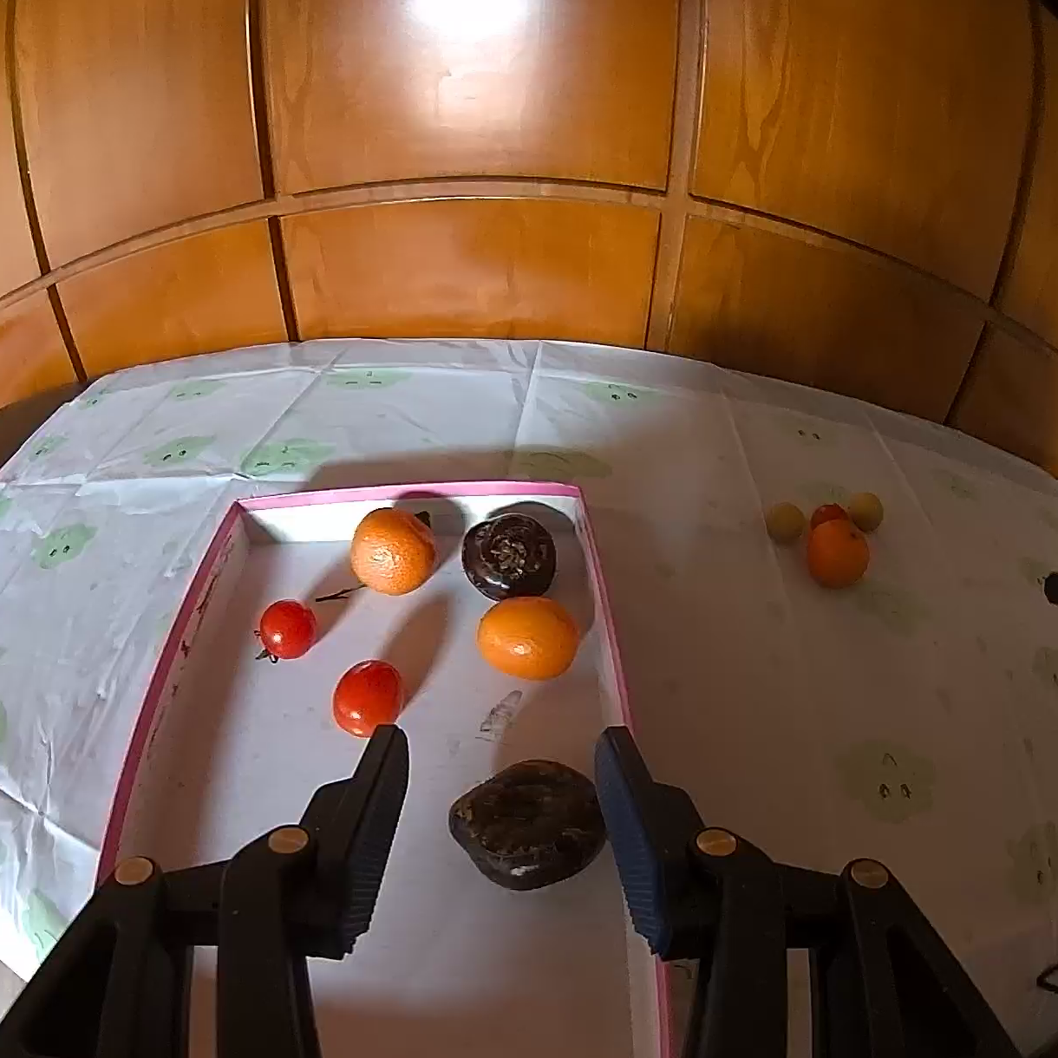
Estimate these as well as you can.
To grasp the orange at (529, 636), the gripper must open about 3.9 centimetres.
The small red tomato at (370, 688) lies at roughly 19.3 centimetres from the camera.
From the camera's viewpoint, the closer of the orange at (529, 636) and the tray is the tray.
